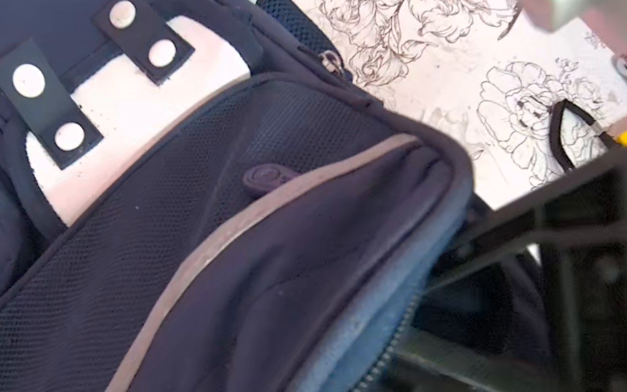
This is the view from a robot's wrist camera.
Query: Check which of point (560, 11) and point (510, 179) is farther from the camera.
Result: point (510, 179)
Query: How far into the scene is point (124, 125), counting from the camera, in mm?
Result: 234 mm
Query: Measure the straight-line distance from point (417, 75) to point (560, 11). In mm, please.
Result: 324 mm
